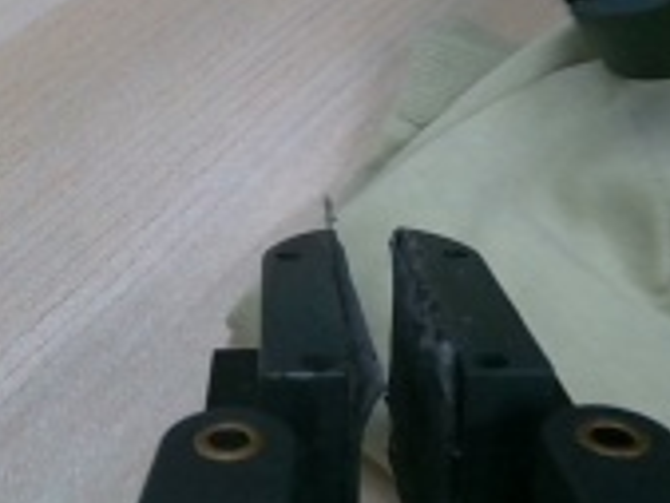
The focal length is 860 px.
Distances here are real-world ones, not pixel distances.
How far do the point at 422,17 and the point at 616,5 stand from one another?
5.8 cm

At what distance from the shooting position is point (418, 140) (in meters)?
0.13

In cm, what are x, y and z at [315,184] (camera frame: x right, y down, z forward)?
(-0.4, -1.2, 15.0)

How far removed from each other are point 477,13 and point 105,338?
99mm

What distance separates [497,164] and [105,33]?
77 millimetres

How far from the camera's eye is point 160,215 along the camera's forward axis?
142mm

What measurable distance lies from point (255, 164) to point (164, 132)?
17 mm

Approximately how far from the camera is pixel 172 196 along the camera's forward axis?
144 mm

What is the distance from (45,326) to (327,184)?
5.3cm

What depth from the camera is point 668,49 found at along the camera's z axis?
122mm

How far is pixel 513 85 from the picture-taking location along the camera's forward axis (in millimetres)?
131

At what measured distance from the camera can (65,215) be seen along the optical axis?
0.14 metres

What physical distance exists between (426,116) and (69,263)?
0.07 meters

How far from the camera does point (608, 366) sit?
117mm

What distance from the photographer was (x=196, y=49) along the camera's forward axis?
0.16 metres

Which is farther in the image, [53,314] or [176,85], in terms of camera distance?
[176,85]

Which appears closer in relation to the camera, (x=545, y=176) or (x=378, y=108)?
(x=545, y=176)

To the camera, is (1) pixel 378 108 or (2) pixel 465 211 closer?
(2) pixel 465 211

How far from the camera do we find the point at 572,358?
0.12 m

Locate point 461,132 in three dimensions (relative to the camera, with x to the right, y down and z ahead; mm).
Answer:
(19, -18, 128)

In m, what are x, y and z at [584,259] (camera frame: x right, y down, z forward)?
(0.036, 0.001, 0.126)
